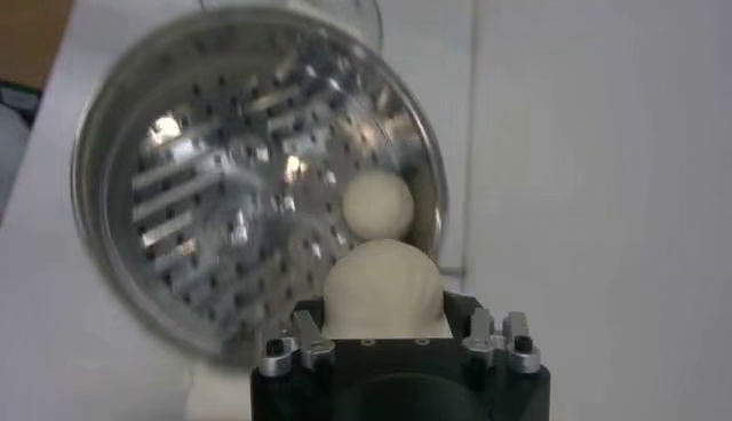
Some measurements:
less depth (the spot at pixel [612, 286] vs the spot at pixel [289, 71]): the spot at pixel [289, 71]
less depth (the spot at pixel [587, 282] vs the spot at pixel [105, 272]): the spot at pixel [105, 272]
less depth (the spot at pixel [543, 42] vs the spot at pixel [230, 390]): the spot at pixel [230, 390]
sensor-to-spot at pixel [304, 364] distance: 15 cm
